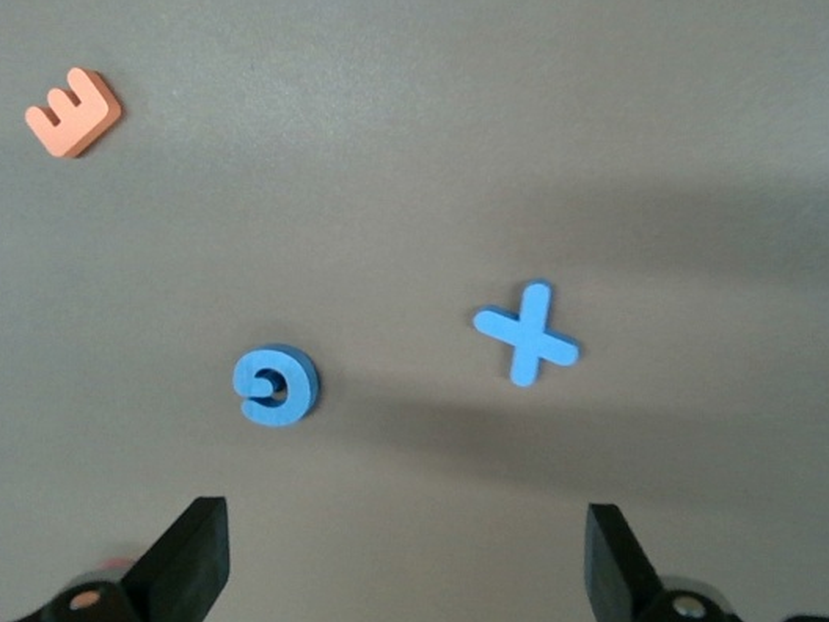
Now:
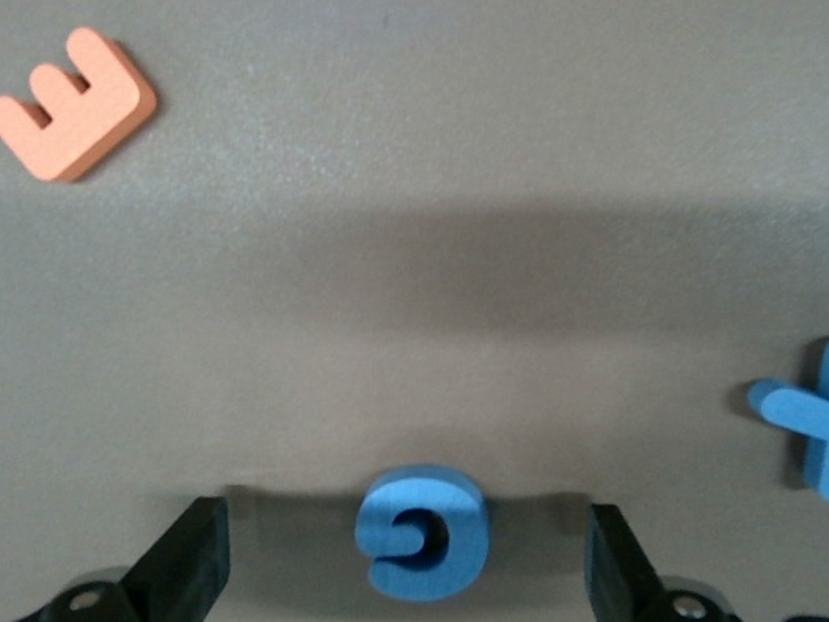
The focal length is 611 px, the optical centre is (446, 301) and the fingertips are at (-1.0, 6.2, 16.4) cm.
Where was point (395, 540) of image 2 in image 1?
[256, 387]
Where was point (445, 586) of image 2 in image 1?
[286, 417]
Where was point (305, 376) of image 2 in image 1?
[209, 283]
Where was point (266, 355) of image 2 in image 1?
[186, 269]
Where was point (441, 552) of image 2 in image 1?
[283, 396]
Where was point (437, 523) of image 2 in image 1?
[280, 379]
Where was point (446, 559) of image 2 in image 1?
[286, 401]
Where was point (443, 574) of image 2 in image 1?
[284, 410]
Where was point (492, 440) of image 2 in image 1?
[319, 332]
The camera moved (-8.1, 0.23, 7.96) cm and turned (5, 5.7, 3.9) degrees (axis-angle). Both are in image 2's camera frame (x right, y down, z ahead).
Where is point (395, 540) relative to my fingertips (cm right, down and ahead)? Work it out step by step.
Match in image 1: (256, 387)
Lens distortion: small
Without the rotation = (256, 387) rotated by (-5, -5.7, -3.9) degrees = (192, 462)
Shift in x = 192 - 395 = -203 px
Pixels from centre = 192 - 446 = -254 px
Depth = (focal length · move right - pixels from centre · move ahead) / shift = (611 · (-8.1) - (-254) · 7.96) / (-203) = (-4949.1 - (-2021.84)) / (-203) = -2927.26 / (-203) = 14.4 cm
Right of the camera = (x - centre x) · depth / focal length = (395 - 446) · 14.4 / 611 = -1.2 cm
Down from the camera = (y - centre y) · depth / focal length = (540 - 301) · 14.4 / 611 = 5.6 cm
From the fingertips = (right, down, depth) - fingertips = (-1.2, 5.6, 14.4) - (-1.0, 6.2, 16.4) = (-0.2, -0.6, -2.0) cm
If I closed now, would that point be between the fingertips? yes
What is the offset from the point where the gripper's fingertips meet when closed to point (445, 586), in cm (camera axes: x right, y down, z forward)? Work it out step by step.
Match in image 1: (286, 417)
Lens distortion: small
Without the rotation = (286, 417) rotated by (-5, -5.7, -3.9) degrees = (225, 491)
Shift in x = 225 - 445 = -220 px
Pixels from centre = 225 - 446 = -221 px
Depth = (focal length · move right - pixels from centre · move ahead) / shift = (611 · (-8.1) - (-221) · 7.96) / (-220) = (-4949.1 - (-1759.16)) / (-220) = -3189.94 / (-220) = 14.5 cm
Right of the camera = (x - centre x) · depth / focal length = (445 - 446) · 14.5 / 611 = 0.0 cm
Down from the camera = (y - centre y) · depth / focal length = (586 - 301) · 14.5 / 611 = 6.8 cm
From the fingertips = (right, down, depth) - fingertips = (0.0, 6.8, 14.5) - (-1.0, 6.2, 16.4) = (1.0, 0.6, -1.9) cm
If I closed now, would that point be between the fingertips? yes
